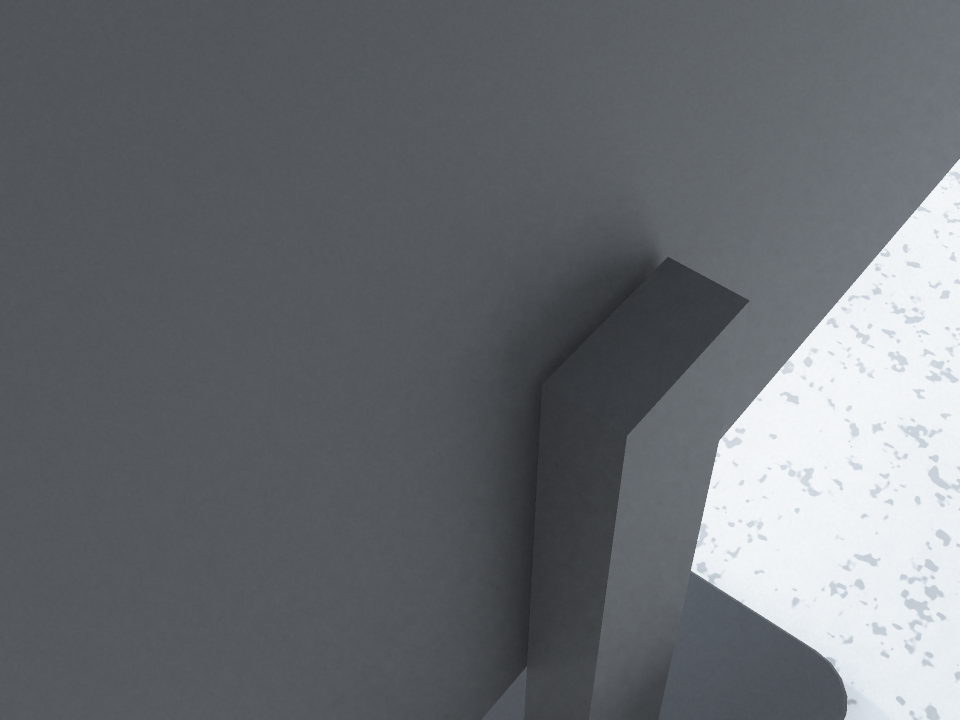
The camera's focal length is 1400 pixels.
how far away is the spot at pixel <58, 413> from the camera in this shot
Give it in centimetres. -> 19.9 centimeters
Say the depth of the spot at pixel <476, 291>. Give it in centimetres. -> 28.9 centimeters
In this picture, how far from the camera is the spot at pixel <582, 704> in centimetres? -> 44.2 centimeters
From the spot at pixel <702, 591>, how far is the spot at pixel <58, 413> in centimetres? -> 45.2 centimeters
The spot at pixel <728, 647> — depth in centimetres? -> 59.5 centimeters
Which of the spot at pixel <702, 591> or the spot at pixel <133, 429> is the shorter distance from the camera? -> the spot at pixel <133, 429>
